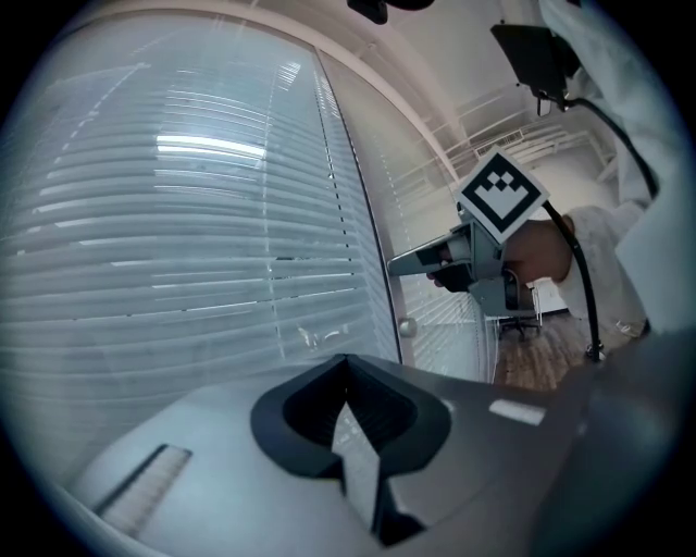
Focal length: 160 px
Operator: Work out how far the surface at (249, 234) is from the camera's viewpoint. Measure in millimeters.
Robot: The camera is 145 mm from the surface at (249, 234).
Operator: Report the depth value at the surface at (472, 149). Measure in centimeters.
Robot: Roughly 186.4 cm from the viewpoint.
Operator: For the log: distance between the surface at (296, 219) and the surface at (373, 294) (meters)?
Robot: Estimated: 0.146 m.
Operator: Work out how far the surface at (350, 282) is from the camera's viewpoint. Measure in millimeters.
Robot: Roughly 215 mm from the viewpoint.
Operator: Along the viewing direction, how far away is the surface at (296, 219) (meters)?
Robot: Looks like 0.183 m.
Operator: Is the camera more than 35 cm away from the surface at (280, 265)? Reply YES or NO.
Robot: NO.
